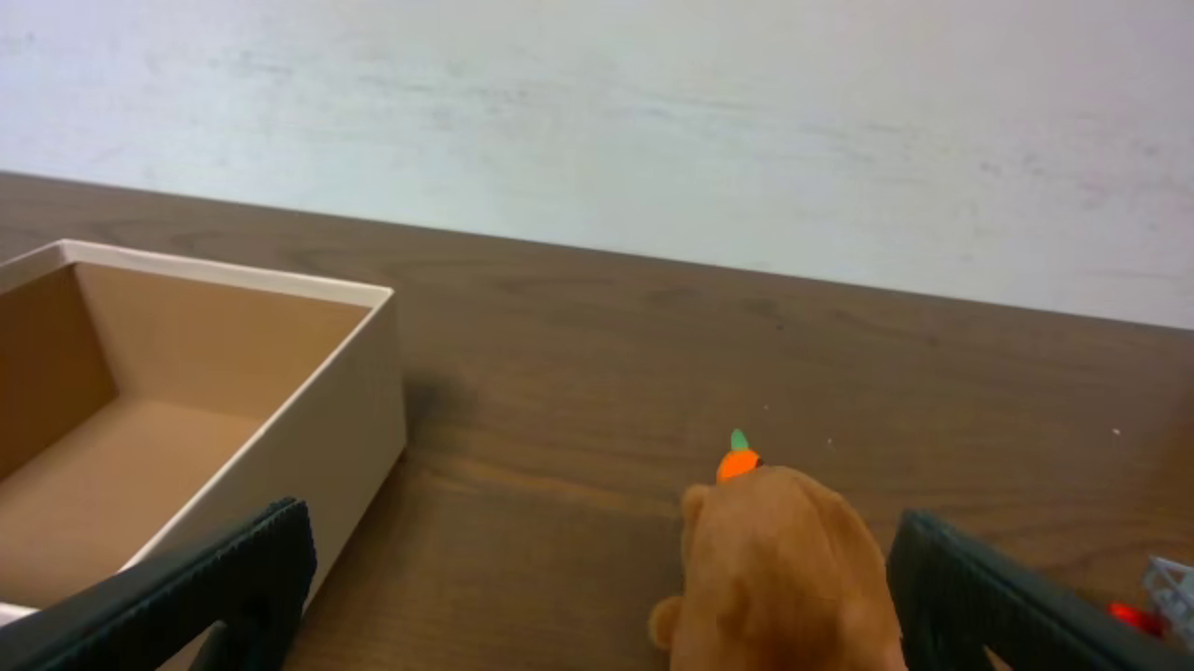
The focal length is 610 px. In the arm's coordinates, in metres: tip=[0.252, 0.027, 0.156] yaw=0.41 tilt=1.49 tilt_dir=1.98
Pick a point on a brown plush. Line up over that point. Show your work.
Brown plush: pixel (780, 606)
Spot straight below the gripper: below the picture
Gap right in the picture ~ 0.060 m
Gap up in the picture ~ 0.053 m
Picture right, in the arm's axes = (cos(yaw), sin(yaw)) = (cos(0.41), sin(0.41)) = (0.917, 0.399)
Picture up, in the arm's axes = (-sin(yaw), cos(yaw)) = (-0.399, 0.917)
Move = gap right * picture right + gap up * picture up = 0.060 * (0.917, 0.399) + 0.053 * (-0.399, 0.917) = (0.034, 0.073) m
New position = tip + move = (0.252, 0.027) + (0.034, 0.073) = (0.286, 0.100) m
Distance to move = sqrt(0.034**2 + 0.073**2) = 0.081 m
Lined up before moving (within 0.02 m)? 0.081 >= 0.02, so no
